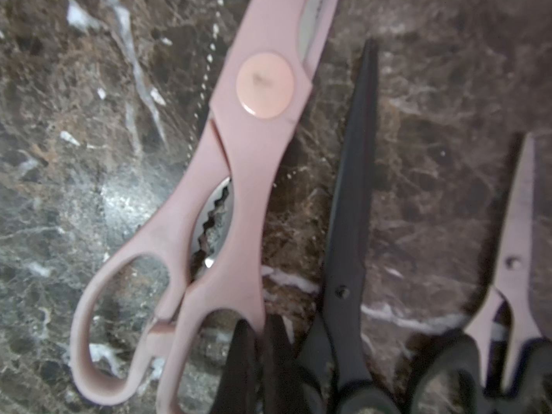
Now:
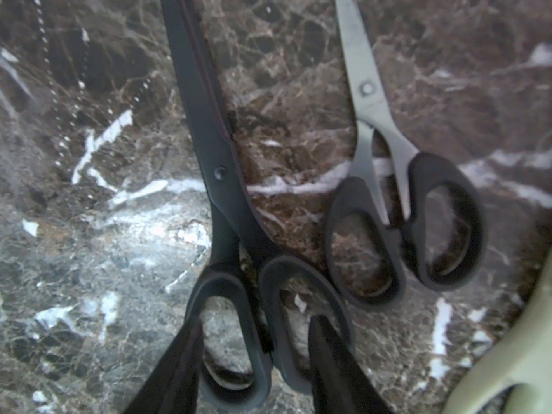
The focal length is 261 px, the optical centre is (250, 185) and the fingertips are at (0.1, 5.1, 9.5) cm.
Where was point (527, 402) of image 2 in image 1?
out of view
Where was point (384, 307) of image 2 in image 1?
out of view
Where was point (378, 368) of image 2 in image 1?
out of view
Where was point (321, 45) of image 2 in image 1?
[480, 203]
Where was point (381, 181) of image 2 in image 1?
[491, 345]
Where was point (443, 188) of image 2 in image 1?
[549, 375]
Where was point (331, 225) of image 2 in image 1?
[430, 374]
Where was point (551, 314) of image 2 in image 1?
out of view
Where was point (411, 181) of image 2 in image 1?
[523, 360]
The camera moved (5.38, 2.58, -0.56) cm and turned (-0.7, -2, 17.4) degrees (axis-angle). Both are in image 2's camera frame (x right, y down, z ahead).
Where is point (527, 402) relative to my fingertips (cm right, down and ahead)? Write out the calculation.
Same point in image 1: out of view, so can't triangulate
Depth ≈ 10.8 cm
Right of the camera ≈ 11.5 cm
Down from the camera ≈ 8.4 cm
Offset = (right, down, depth) - fingertips = (11.5, 8.4, 10.8) - (0.1, 5.1, 9.5) = (11.4, 3.3, 1.3) cm
Between the fingers? no
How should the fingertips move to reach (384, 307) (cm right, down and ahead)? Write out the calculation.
Same point in image 1: out of view, so can't triangulate
Depth ≈ 10.9 cm
Right of the camera ≈ 5.6 cm
Down from the camera ≈ 4.7 cm
Offset = (right, down, depth) - fingertips = (5.6, 4.7, 10.9) - (0.1, 5.1, 9.5) = (5.5, -0.4, 1.4) cm
Between the fingers? no
